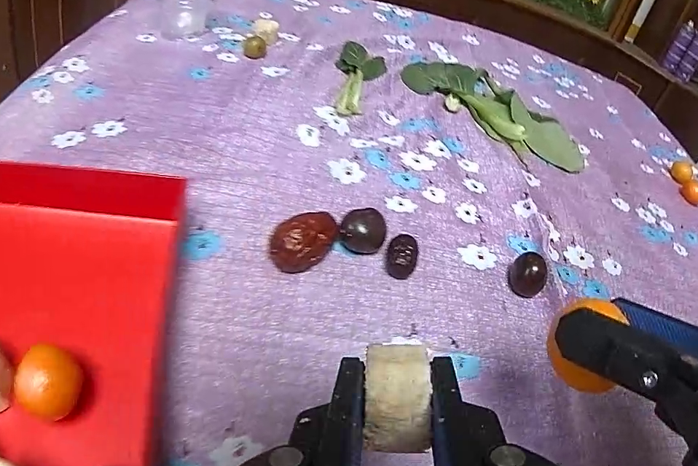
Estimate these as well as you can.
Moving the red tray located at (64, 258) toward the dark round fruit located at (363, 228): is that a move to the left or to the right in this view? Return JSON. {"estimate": "right"}
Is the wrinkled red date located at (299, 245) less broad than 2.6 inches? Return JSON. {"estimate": true}
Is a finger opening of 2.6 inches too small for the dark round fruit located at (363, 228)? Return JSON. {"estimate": false}
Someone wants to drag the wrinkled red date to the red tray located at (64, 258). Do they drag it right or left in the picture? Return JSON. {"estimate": "left"}
